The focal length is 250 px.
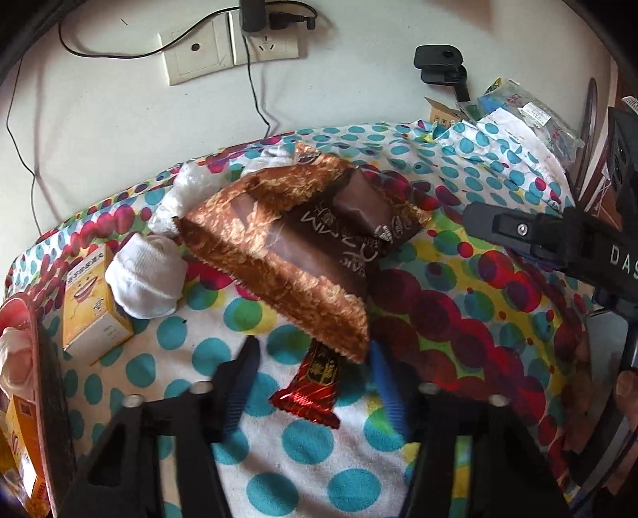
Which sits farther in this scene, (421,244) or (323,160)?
(421,244)

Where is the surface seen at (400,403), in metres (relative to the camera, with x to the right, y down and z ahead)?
(0.028, 0.043, 0.070)

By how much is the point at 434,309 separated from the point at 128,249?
19.1 cm

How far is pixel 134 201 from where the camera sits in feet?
0.64

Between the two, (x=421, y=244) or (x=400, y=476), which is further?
(x=421, y=244)

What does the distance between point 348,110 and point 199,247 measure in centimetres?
33.3

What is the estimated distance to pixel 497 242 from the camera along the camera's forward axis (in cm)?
9.3

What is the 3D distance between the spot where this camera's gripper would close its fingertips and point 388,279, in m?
0.06

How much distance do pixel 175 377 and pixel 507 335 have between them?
0.676ft

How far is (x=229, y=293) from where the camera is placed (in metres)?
0.15

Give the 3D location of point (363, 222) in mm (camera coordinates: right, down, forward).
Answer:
(27, -29, 131)

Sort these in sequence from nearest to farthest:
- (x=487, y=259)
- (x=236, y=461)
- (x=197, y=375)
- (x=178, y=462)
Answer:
(x=178, y=462) → (x=236, y=461) → (x=197, y=375) → (x=487, y=259)

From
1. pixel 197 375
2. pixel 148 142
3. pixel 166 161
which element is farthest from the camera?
pixel 166 161

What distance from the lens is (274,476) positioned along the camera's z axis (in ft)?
0.28

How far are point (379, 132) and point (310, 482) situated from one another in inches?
15.07

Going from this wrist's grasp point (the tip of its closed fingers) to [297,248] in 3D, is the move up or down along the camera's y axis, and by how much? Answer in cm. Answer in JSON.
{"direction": "up", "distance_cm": 4.6}

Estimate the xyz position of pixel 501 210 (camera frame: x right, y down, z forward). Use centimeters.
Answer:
(8.7, -3.0, 8.7)

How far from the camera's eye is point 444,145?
0.27 meters

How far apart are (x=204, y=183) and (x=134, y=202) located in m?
0.10

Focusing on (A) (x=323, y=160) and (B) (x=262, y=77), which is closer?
(A) (x=323, y=160)

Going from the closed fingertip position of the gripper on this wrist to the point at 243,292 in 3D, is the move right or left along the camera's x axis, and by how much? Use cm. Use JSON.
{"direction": "left", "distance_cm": 4.5}

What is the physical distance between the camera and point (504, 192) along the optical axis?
0.709ft

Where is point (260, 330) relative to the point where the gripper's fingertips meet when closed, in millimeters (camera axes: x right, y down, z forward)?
(-30, -3, 3)

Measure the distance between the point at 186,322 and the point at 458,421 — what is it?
0.15 meters

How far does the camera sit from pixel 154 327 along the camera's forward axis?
0.14 meters

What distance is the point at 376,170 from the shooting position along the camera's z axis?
0.23 metres

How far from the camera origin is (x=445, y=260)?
6.27 inches
